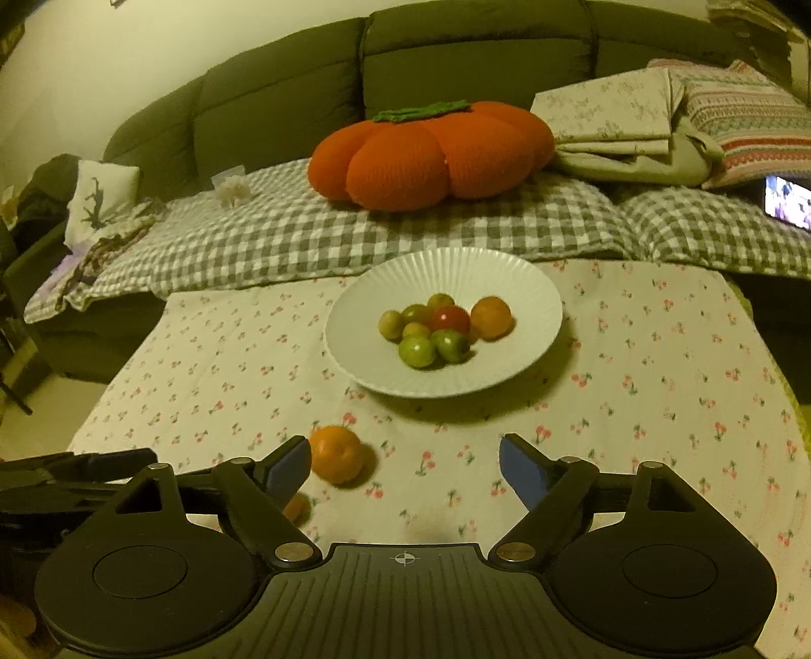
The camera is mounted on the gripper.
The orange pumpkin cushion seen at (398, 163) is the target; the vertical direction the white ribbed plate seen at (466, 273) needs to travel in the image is up.
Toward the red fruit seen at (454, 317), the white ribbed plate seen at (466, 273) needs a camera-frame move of 0.8 inches to the left, 2.0 inches down and 2.3 inches back.
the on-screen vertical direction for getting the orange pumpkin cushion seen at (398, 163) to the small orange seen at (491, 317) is down
